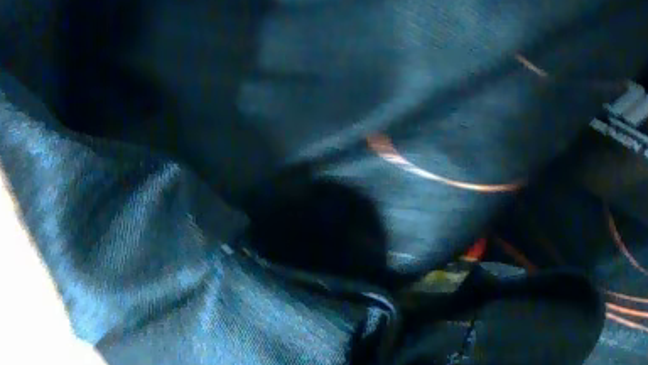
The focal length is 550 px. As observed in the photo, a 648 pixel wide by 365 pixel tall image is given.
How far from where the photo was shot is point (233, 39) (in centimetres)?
14.7

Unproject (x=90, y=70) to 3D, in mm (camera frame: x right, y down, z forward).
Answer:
(-67, -32, 167)

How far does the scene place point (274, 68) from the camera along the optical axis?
146 mm

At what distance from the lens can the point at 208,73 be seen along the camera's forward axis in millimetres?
154

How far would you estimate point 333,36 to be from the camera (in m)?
0.136

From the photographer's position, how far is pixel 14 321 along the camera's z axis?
10.84 inches

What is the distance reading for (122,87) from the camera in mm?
165

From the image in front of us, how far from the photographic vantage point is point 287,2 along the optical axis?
0.453ft

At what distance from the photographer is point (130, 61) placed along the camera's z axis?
163 millimetres

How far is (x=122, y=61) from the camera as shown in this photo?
0.164 metres
